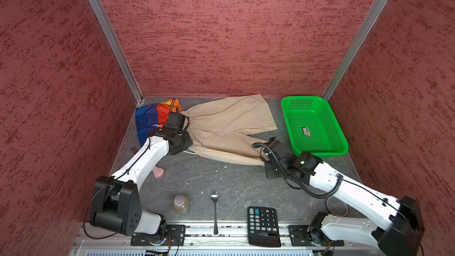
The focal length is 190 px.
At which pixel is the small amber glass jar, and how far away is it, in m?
(181, 203), 0.723 m
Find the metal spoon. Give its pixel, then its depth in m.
(215, 195), 0.844 m
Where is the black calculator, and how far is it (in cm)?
(264, 226), 75.8 cm
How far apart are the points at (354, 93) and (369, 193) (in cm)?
72.2
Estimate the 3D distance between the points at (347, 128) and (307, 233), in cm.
60.4
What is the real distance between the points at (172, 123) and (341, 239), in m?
0.653
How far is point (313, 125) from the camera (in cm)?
110.1
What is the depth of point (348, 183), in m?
0.481
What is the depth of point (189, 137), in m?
0.791
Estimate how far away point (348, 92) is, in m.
1.061
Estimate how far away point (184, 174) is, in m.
0.918
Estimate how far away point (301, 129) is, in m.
1.085
